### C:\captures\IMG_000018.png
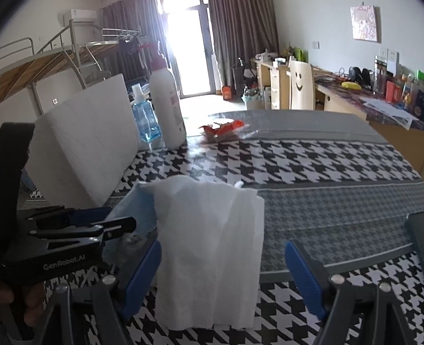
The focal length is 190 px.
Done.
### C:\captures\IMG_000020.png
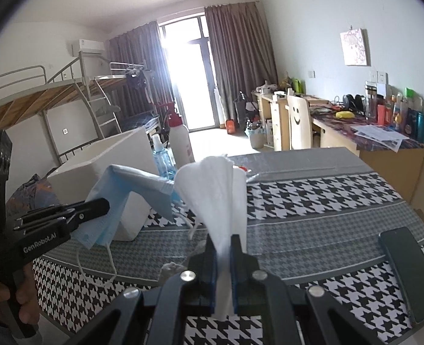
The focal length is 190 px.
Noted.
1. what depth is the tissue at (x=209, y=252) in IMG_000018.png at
119 millimeters
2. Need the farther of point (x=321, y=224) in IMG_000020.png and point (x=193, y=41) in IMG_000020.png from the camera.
Point (x=193, y=41) in IMG_000020.png
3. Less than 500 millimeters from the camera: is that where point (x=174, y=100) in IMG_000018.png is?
Yes
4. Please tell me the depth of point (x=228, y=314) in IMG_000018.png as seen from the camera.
107 millimeters
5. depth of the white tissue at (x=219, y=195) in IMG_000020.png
131 millimeters
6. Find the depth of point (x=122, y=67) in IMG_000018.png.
3129 millimeters
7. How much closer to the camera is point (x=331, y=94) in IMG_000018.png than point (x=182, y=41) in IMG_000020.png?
2524 millimeters
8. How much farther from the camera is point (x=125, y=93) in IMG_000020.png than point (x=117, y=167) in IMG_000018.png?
3237 millimeters
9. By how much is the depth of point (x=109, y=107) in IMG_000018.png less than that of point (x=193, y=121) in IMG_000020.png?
3680 millimeters
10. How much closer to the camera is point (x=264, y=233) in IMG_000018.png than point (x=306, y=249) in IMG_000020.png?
49 millimeters
